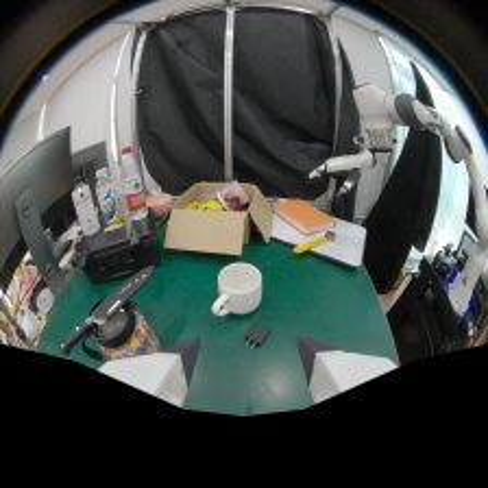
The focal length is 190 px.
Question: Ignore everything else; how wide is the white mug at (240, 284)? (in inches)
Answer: Around 3.1 in across.

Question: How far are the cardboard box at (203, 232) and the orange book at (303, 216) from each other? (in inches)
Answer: approx 14.6 in

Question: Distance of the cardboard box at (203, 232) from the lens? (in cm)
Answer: Depth: 53.1 cm.

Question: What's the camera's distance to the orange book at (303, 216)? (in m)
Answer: Roughly 0.674 m.

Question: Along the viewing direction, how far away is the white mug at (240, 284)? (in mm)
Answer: Maybe 423 mm.

